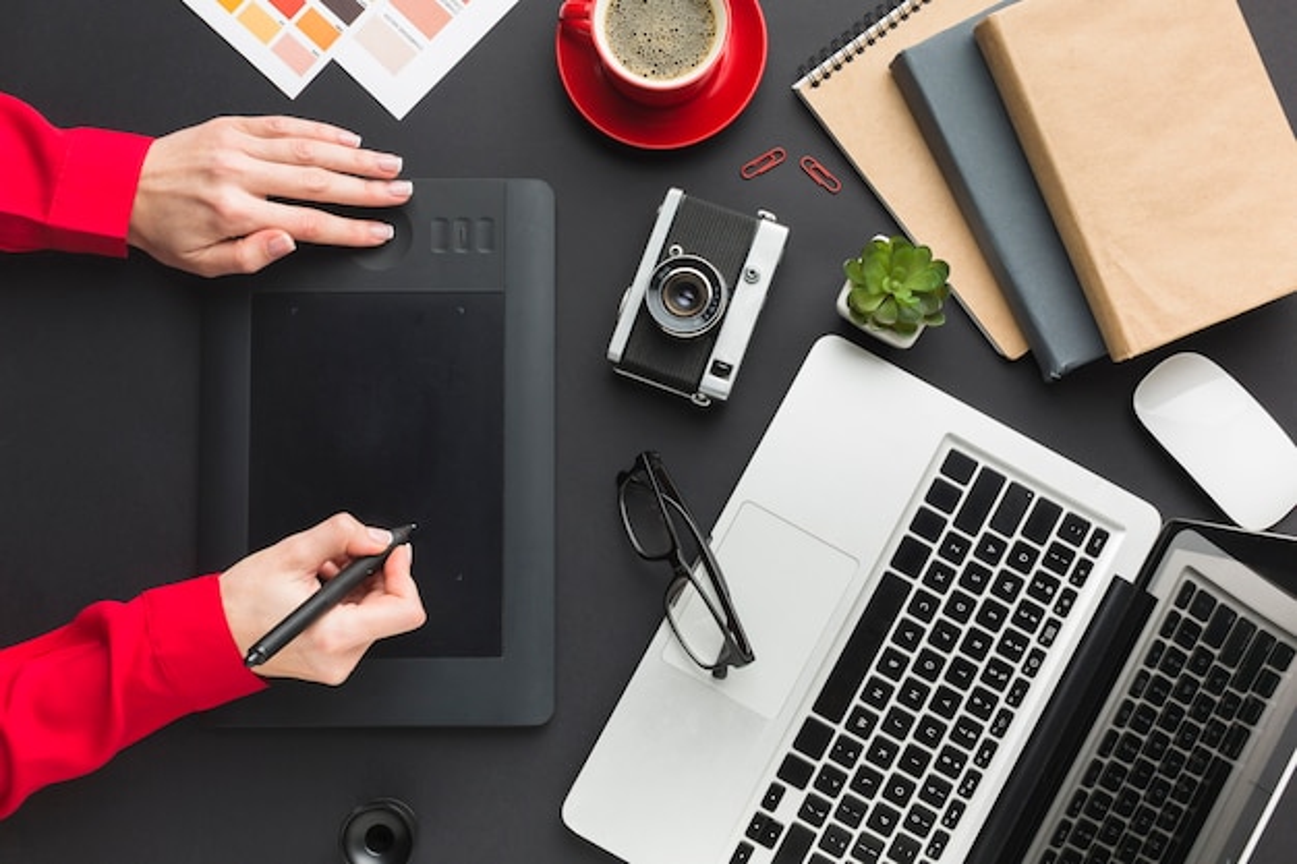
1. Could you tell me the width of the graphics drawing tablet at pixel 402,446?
0.208 m.
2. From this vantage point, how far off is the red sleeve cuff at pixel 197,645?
1.081 m.
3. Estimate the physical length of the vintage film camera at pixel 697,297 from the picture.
0.113 m.
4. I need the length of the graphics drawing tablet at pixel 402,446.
0.324 m.
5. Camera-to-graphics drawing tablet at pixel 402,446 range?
1.129 m.
